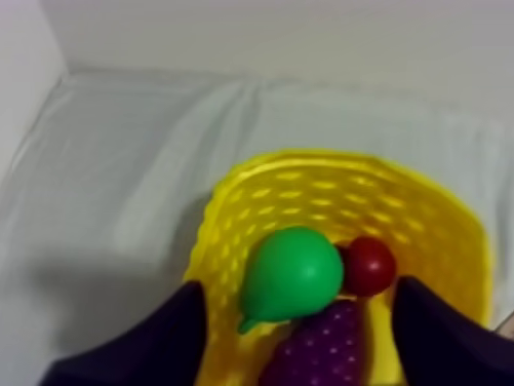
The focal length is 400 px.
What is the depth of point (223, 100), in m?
0.435
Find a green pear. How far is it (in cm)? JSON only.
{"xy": [290, 275], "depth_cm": 28.9}
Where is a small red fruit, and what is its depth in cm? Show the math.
Pixel: (369, 265)
Opposite edges: (367, 236), (370, 295)
Apparent size = √((370 − 367)² + (295 − 236)²) = 59 px
True size ≈ 4.9 cm
Distance from the camera = focal length × true size ÷ apparent size = 400 × 4.9 ÷ 59 = 33.2 cm
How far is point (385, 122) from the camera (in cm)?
42.6
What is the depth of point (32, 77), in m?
0.410
